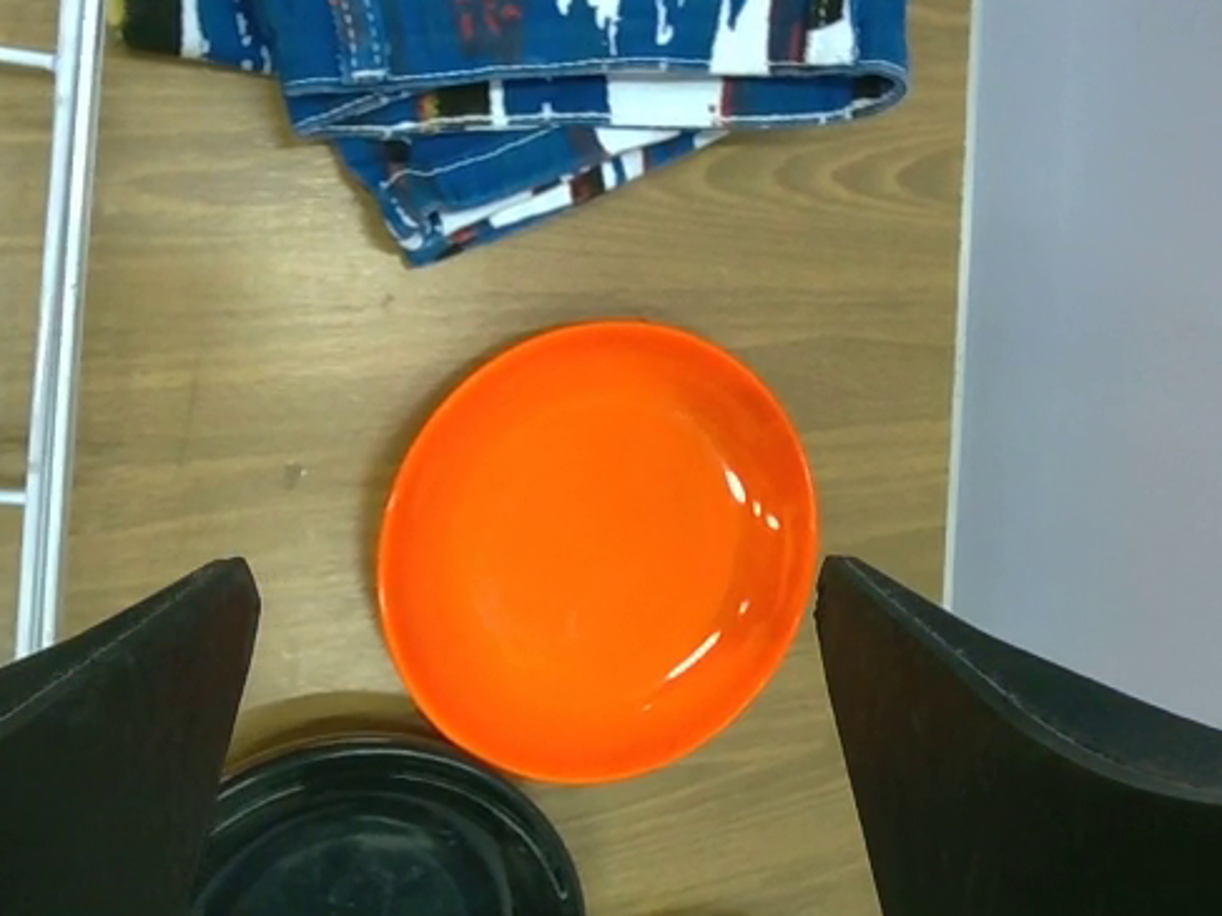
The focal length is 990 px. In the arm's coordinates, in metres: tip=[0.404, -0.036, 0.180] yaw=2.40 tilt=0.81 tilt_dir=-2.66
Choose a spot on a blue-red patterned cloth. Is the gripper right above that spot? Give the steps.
Blue-red patterned cloth: pixel (518, 26)
Spot straight below the gripper: (371, 459)
Offset right in the picture ≈ 0.036 m
Offset up in the picture ≈ 0.119 m
Picture right, in the arm's axes = (cos(yaw), sin(yaw)) = (cos(2.40), sin(2.40)) = (-0.737, 0.675)
Picture up, in the arm's axes = (-sin(yaw), cos(yaw)) = (-0.675, -0.737)
Move = offset right · picture right + offset up · picture up = 0.036 · (-0.737, 0.675) + 0.119 · (-0.675, -0.737) = (-0.107, -0.063) m
Goal = tip + move = (0.404, -0.036) + (-0.107, -0.063) = (0.297, -0.099) m
Distance to move = √((-0.107)² + (-0.063)²) = 0.124 m
Lined up (within 0.02 m)? 0.124 ≥ 0.02, so no
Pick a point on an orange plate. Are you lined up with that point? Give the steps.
Orange plate: pixel (600, 545)
Spot straight below the gripper: (371, 459)
Offset right in the picture ≈ 0.074 m
Offset up in the picture ≈ -0.032 m
Picture right, in the arm's axes = (cos(yaw), sin(yaw)) = (cos(2.40), sin(2.40)) = (-0.737, 0.675)
Picture up, in the arm's axes = (-sin(yaw), cos(yaw)) = (-0.675, -0.737)
Move = offset right · picture right + offset up · picture up = 0.074 · (-0.737, 0.675) + (-0.032) · (-0.675, -0.737) = (-0.033, 0.074) m
Goal = tip + move = (0.404, -0.036) + (-0.033, 0.074) = (0.371, 0.038) m
Distance to move = √((-0.033)² + 0.074²) = 0.081 m
Lined up (within 0.02 m)? 0.081 ≥ 0.02, so no
